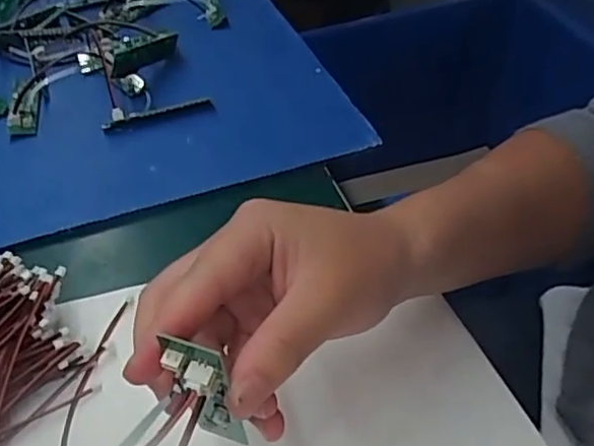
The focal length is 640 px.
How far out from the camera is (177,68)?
21.08 inches

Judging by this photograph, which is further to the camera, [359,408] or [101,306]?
[101,306]

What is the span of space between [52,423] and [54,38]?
38.0cm

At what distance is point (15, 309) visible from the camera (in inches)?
12.45

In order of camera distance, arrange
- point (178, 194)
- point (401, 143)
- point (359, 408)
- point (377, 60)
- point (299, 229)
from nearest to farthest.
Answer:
1. point (299, 229)
2. point (359, 408)
3. point (178, 194)
4. point (377, 60)
5. point (401, 143)

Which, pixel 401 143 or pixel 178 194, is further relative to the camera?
pixel 401 143

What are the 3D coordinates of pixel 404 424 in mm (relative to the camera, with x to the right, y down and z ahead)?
(49, 93, 296)

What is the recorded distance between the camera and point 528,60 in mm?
1111

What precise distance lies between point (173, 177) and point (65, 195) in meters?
0.074

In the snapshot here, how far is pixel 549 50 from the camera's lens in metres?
1.115

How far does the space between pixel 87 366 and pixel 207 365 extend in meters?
0.149

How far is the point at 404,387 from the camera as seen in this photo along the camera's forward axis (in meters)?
0.307

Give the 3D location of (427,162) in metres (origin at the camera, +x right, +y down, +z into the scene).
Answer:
(0.226, -0.105, 1.150)

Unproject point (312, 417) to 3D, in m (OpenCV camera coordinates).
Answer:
(0.007, 0.089, 0.291)

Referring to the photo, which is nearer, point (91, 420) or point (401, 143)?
point (91, 420)

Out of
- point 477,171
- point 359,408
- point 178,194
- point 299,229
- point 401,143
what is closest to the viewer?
point 299,229

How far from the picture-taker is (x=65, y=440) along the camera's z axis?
0.947 feet

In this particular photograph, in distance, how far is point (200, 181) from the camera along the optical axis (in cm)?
42.4

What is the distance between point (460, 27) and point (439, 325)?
30.72 inches

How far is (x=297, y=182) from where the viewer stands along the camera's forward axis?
0.432 metres

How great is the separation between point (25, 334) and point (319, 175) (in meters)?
0.213

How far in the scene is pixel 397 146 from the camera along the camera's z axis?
3.662 feet

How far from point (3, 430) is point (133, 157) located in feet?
0.698
